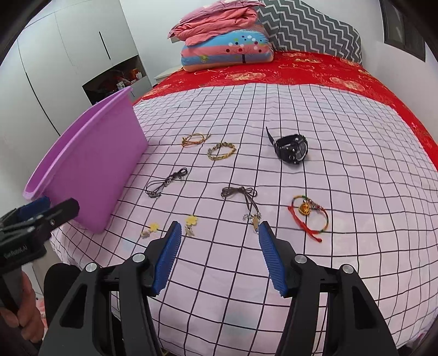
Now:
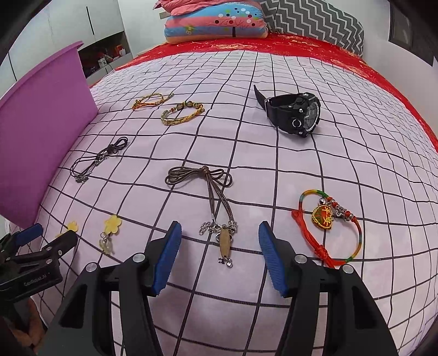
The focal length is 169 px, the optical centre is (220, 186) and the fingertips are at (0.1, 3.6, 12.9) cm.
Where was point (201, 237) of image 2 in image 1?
[244, 221]
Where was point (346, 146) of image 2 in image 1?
[326, 166]
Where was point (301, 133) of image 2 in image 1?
[295, 162]
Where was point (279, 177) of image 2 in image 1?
[281, 190]
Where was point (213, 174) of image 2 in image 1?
[247, 190]
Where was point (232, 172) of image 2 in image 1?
[256, 189]
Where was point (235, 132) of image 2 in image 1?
[256, 164]
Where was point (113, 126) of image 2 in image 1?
[170, 158]
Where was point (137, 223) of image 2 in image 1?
[208, 218]
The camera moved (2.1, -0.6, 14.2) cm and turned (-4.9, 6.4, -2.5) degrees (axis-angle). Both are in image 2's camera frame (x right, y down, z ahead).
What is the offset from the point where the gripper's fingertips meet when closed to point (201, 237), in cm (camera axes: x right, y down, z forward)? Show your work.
In image 1: (244, 221)
Lens distortion: small
Corrected for the turn = (244, 221) rotated by (4.9, -6.4, 2.5) degrees = (224, 206)
Shift in y = 206 - 237 = -31 px
Pixels from centre = 206 - 186 = 20 px
Depth = (focal length · move down - pixels from centre · move ahead) / shift = (169 · (-0.6) - 20 · 14.2) / (-31) = (-101.4 - 284) / (-31) = -385.4 / (-31) = 12.4 cm
Right of the camera = (x - centre x) · depth / focal length = (201 - 220) · 12.4 / 169 = -1.4 cm
Down from the camera = (y - centre y) · depth / focal length = (237 - 186) · 12.4 / 169 = 3.7 cm
From the fingertips = (right, down, depth) - fingertips = (-1.4, 3.7, 12.4) - (0.1, 3.6, 12.9) = (-1.5, 0.1, -0.5) cm
Is that point where the fingertips would close? yes
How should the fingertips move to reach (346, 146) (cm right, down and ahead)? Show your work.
In image 1: (326, 166)
Lens distortion: too large to triangulate
Estimated depth ≈ 16.7 cm
Right of the camera ≈ 16.3 cm
Down from the camera ≈ -5.2 cm
From the fingertips = (right, down, depth) - fingertips = (16.3, -5.2, 16.7) - (0.1, 3.6, 12.9) = (16.2, -8.8, 3.8) cm
Is that point where the fingertips would close? no
